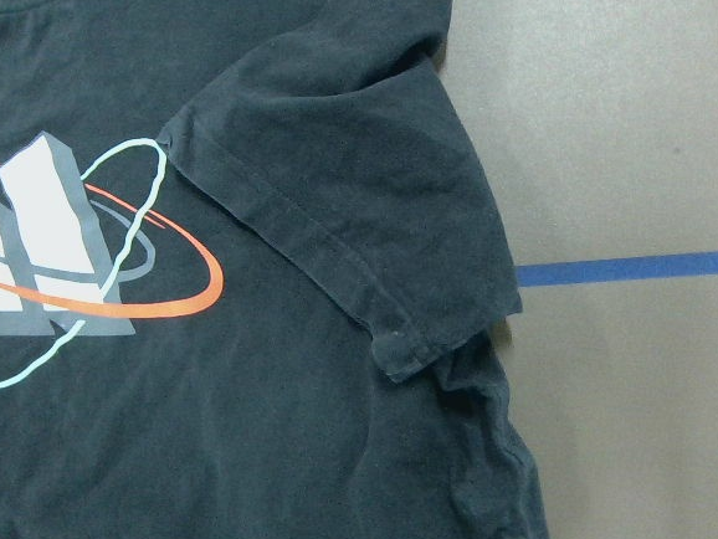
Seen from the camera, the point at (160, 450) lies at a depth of 289 millimeters.
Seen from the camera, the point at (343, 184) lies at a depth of 269 millimeters.
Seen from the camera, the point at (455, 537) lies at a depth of 254 millimeters.
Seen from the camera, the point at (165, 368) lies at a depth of 294 millimeters.
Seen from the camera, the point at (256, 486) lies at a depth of 275 millimeters.
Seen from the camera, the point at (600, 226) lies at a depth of 262 millimeters.
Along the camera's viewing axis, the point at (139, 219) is 306 millimeters out.
